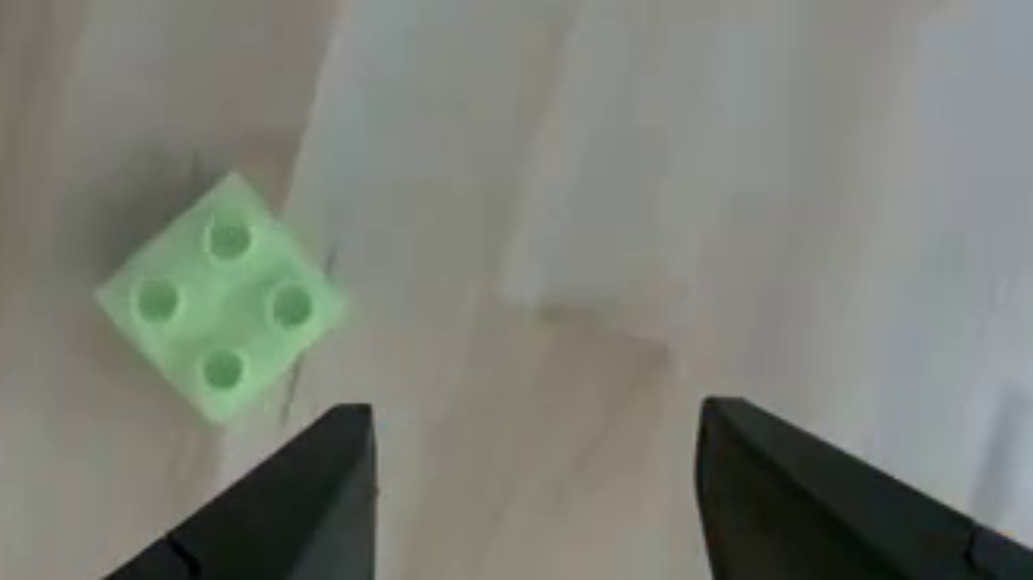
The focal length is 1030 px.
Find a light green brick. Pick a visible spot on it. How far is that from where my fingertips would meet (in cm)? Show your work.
Where the fingertips would meet: at (562, 461), depth ≈ 10.9 cm
Light green brick: at (222, 291), depth ≈ 17.9 cm
Ahead = object depth − fingertip depth = 17.9 − 10.9 = 7.0 cm
Right of the fingertips ≈ -5.2 cm
Down from the fingertips ≈ -1.8 cm
Total distance = √(ahead² + right² + down²) = √(7.0² + (-5.2)² + (-1.8)²) = 8.9 cm
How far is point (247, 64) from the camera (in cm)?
19.6
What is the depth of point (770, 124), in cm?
22.6
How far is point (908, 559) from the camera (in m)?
0.069
